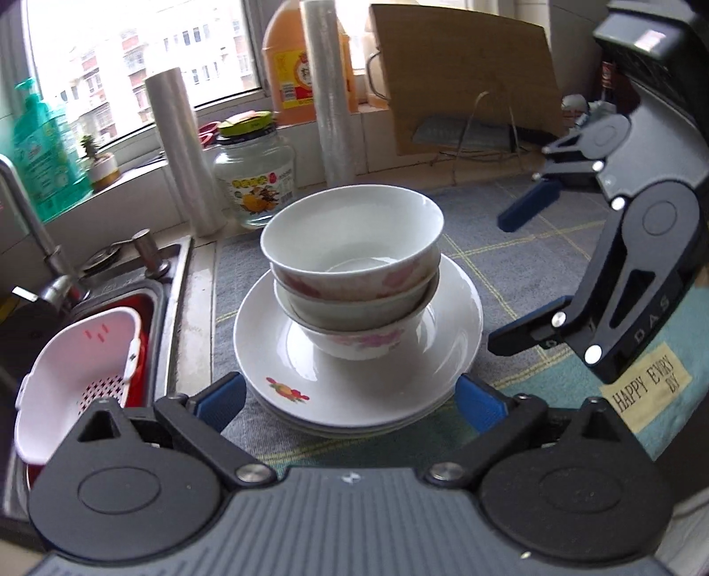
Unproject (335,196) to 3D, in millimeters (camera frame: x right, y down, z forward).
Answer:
(-11, -72, 232)

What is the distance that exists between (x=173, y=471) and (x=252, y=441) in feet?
0.585

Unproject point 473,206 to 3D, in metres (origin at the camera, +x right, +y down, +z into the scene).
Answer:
(0.167, -0.124, 0.421)

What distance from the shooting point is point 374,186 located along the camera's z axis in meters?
0.229

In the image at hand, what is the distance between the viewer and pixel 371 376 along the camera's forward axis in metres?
0.229

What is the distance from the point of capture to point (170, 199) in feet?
1.523

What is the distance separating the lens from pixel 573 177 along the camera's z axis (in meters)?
0.152

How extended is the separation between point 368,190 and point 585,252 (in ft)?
0.959

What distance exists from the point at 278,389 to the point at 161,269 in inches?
11.77

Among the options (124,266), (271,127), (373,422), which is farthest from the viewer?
(124,266)

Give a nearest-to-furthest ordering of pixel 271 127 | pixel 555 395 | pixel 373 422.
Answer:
pixel 373 422 → pixel 555 395 → pixel 271 127

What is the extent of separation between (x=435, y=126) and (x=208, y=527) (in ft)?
1.658

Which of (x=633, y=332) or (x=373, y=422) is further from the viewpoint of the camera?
(x=373, y=422)

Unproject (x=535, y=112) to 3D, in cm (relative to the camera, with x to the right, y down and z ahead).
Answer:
(32.7, -32.6, 45.1)

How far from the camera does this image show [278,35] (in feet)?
1.211

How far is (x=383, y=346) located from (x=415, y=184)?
1.177 feet

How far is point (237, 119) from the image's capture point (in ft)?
1.169

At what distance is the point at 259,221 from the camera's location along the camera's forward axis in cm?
43.3

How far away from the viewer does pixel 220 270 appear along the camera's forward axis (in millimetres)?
373

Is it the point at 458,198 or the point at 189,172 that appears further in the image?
the point at 458,198

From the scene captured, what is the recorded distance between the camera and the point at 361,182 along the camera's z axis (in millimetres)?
516

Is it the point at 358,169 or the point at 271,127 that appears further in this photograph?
the point at 358,169

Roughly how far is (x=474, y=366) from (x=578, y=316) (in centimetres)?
14.0
